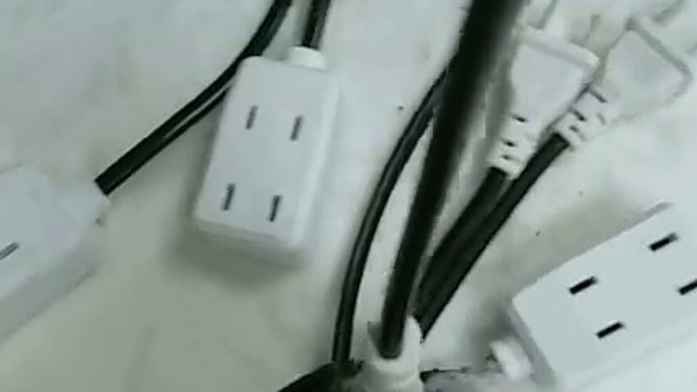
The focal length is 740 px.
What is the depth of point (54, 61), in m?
0.218
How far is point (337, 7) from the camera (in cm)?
21.5
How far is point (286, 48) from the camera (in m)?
0.213
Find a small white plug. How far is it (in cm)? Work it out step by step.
Location: (550, 69)
Edges: (508, 70), (563, 112)
Size in the image = sqrt((563 - 508)^2 + (112 - 70)^2) = 69 px
Actual size: about 1.8 cm
Distance = focal length * actual size / size in the image = 740 * 1.8 / 69 = 19.3 cm
